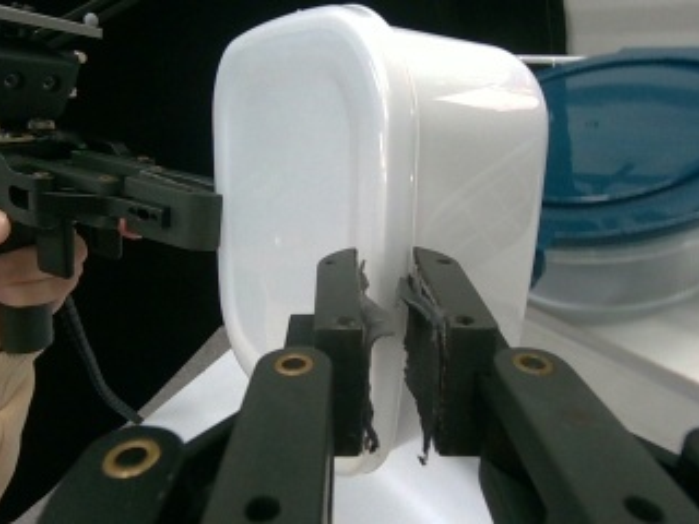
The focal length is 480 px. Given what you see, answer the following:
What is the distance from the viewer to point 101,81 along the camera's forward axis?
3.226 feet

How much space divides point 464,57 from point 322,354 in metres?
0.112

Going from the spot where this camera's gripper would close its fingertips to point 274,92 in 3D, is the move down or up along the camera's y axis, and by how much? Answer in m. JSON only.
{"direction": "up", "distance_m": 0.066}

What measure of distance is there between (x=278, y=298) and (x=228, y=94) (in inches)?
3.30

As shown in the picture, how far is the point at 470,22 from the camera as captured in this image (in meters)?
1.336

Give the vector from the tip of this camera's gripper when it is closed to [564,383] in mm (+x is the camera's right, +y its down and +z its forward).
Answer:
(23, 11, -45)

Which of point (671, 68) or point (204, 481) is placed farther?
point (671, 68)

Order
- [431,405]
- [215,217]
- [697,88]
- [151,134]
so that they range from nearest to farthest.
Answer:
[431,405] → [215,217] → [697,88] → [151,134]

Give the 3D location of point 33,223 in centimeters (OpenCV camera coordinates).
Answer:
(-13.2, -1.6, 19.5)

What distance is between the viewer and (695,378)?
7.37 inches

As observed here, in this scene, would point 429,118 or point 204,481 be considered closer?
point 204,481

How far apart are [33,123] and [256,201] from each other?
13.2cm

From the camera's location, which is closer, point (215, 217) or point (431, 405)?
point (431, 405)

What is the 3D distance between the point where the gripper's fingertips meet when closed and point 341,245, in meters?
0.035

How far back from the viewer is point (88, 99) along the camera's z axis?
97.9 centimetres

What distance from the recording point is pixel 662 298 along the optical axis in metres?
0.214

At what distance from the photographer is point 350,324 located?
8.0 centimetres

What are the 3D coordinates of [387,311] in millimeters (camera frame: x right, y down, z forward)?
(9, 12, 117)

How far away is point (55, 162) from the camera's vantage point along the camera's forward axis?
0.707ft

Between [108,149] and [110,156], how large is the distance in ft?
0.047

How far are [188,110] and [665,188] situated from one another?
1.119 meters

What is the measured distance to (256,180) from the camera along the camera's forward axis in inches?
7.22

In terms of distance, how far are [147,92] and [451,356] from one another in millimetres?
1150

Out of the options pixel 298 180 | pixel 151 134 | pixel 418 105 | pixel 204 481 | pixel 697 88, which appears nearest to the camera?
pixel 204 481

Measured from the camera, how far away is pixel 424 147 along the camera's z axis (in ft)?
0.412

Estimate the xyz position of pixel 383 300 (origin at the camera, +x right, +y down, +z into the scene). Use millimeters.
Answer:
(8, 9, 117)

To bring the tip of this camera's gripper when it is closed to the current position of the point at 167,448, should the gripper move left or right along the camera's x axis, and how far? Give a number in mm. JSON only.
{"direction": "left", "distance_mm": 30}
